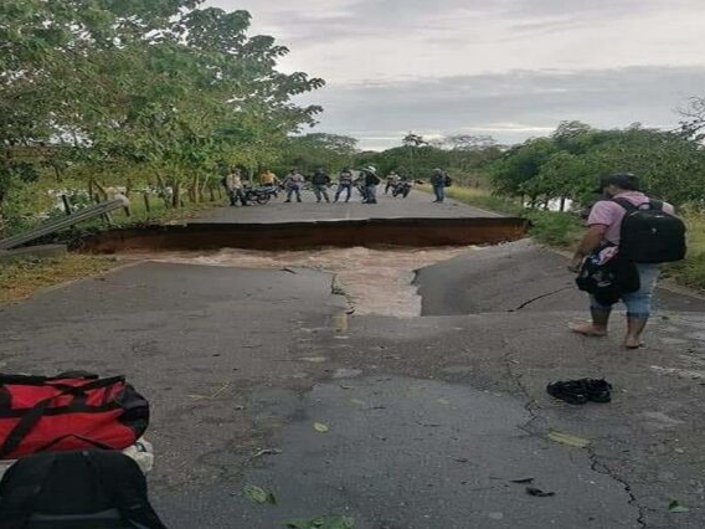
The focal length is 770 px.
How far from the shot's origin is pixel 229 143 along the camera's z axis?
13.1m

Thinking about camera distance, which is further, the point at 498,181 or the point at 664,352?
the point at 498,181

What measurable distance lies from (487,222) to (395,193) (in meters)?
14.6

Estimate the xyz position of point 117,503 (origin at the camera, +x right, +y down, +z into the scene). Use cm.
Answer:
(-80, 81, 263)

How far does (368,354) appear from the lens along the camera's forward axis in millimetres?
6435

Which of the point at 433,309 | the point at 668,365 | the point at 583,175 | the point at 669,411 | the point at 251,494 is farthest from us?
the point at 583,175

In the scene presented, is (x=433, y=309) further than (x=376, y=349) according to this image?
Yes

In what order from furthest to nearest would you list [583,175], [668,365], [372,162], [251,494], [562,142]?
[372,162] → [562,142] → [583,175] → [668,365] → [251,494]

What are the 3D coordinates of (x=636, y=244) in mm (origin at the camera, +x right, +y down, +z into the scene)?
(2234, -161, 6108)

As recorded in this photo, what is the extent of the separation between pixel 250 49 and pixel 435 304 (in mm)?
14742

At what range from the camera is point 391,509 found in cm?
346

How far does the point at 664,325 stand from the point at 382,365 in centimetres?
301

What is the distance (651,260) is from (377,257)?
11666 millimetres

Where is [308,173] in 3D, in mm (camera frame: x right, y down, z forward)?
(-3566, -7383, 62500)

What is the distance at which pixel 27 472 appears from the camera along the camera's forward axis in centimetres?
259

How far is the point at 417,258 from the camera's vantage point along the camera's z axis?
57.7 feet

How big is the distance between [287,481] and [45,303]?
635 centimetres

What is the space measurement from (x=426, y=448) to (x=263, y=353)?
2617 millimetres

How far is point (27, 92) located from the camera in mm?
10155

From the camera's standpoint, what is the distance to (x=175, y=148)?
468 inches

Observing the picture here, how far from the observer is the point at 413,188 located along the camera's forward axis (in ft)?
158

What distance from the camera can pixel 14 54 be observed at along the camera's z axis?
9328 mm

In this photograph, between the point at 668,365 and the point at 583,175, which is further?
the point at 583,175
